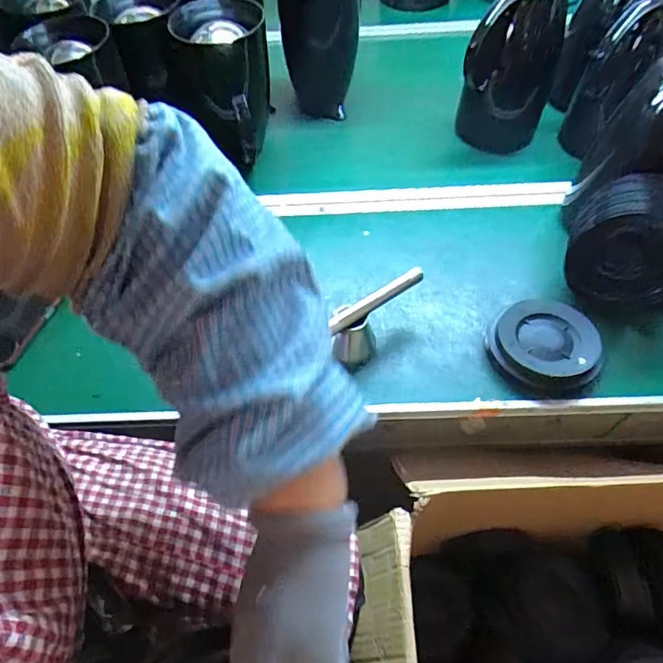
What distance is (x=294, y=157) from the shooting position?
2.910 feet

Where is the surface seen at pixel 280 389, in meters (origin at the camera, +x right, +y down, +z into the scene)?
(-0.024, 0.028, 0.219)

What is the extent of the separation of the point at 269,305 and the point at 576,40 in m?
0.85

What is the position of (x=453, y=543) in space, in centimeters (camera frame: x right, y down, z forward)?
(17.7, 31.2, 67.6)

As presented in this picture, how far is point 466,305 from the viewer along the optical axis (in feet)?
2.04

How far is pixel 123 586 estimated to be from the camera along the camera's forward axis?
0.999ft

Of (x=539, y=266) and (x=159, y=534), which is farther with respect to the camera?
(x=539, y=266)

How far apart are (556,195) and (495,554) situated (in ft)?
1.71

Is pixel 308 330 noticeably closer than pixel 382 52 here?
Yes

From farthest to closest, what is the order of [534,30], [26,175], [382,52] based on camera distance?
[382,52] > [534,30] > [26,175]

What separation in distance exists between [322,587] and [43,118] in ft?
0.79

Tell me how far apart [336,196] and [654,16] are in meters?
0.46

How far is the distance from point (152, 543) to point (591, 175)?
27.42 inches

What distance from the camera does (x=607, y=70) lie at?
0.76 m

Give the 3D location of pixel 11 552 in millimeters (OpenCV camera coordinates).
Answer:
(-150, 104, 206)

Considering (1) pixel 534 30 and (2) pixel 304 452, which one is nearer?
(2) pixel 304 452

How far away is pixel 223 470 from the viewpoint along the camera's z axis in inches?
8.32

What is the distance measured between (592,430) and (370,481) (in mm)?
299

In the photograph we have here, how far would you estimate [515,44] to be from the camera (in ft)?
2.58

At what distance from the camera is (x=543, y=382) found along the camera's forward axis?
53.5cm

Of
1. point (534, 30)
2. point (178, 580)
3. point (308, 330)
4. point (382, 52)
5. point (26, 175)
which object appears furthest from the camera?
point (382, 52)

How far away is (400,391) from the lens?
0.54 meters

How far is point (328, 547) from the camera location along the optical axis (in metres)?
0.22
